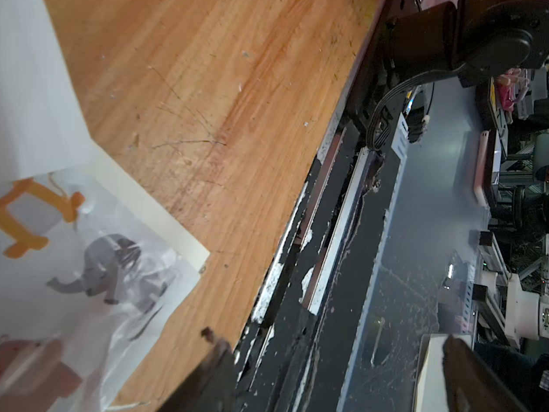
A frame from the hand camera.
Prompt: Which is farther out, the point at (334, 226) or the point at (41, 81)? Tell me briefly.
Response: Looks like the point at (334, 226).

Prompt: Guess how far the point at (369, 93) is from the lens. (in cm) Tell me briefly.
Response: Somewhere near 25.3 cm.

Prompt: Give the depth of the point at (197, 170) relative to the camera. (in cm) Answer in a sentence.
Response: The depth is 15.8 cm.

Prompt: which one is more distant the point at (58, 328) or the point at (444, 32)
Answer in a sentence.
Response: It would be the point at (444, 32).

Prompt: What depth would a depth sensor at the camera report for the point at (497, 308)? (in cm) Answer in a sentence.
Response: The camera is 59.4 cm from the point at (497, 308).

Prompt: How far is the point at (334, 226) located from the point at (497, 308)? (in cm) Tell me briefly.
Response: Around 61.6 cm.

